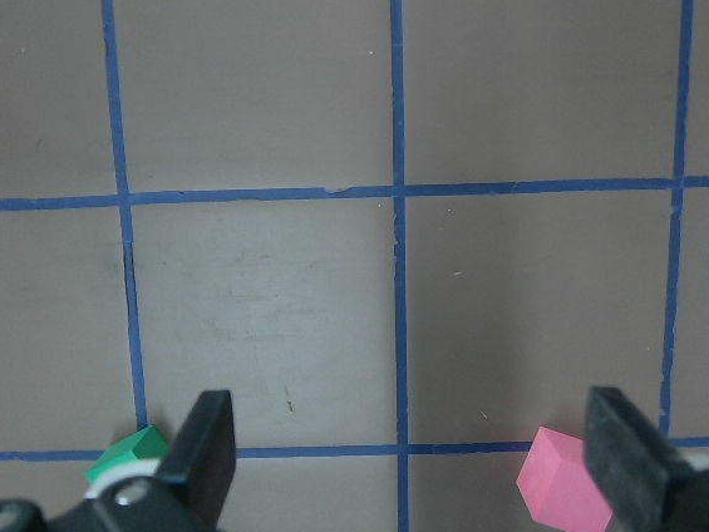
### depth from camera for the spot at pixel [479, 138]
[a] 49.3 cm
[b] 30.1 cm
a

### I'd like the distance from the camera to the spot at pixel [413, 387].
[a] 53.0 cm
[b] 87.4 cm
a

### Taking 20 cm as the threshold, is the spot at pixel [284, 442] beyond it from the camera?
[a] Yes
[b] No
a

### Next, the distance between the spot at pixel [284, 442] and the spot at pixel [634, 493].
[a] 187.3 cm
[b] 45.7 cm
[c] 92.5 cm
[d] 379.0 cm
b

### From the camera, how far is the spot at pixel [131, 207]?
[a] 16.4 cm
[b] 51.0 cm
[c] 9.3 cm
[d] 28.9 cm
b

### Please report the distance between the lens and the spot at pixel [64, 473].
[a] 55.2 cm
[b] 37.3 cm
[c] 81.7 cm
a

